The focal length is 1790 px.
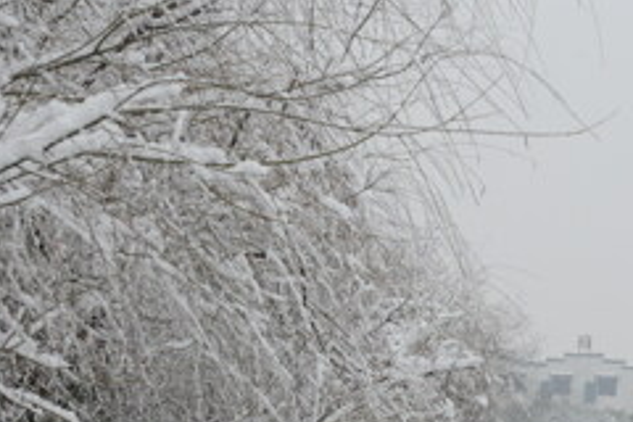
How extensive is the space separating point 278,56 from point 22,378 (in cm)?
199

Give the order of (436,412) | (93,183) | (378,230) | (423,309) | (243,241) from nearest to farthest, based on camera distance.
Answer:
(93,183) < (243,241) < (378,230) < (423,309) < (436,412)

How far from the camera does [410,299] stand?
759cm

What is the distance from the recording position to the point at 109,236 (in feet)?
14.4

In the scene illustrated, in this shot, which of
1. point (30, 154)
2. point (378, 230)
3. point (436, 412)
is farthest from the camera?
point (436, 412)

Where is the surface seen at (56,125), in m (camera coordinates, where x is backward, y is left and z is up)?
(-3.60, 0.51, 0.17)

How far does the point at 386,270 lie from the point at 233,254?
2004 mm

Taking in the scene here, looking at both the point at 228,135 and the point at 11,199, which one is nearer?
the point at 11,199

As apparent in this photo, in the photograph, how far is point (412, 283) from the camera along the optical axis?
740 cm

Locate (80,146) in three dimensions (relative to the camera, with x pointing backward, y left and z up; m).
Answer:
(-3.68, 0.48, 0.13)

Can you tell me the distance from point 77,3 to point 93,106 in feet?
3.57

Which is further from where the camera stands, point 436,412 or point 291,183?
point 436,412

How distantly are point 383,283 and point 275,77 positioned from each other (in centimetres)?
269

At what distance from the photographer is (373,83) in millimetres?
4846

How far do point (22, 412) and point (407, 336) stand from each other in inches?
164

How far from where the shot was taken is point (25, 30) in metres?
4.36

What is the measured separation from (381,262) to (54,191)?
278 centimetres

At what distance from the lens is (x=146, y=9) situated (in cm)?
412

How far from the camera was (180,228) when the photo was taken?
4726 millimetres

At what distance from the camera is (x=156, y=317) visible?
5.73 metres

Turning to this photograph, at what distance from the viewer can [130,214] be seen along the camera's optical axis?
188 inches

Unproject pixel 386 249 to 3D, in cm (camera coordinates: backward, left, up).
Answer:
(-690, -27, -15)

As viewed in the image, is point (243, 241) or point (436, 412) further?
point (436, 412)
